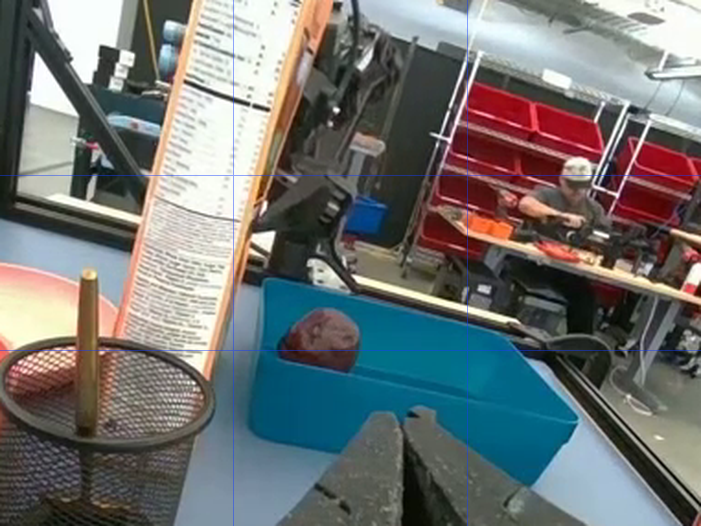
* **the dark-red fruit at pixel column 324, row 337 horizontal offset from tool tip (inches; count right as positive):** -0.9
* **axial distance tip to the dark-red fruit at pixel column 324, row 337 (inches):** 15.4
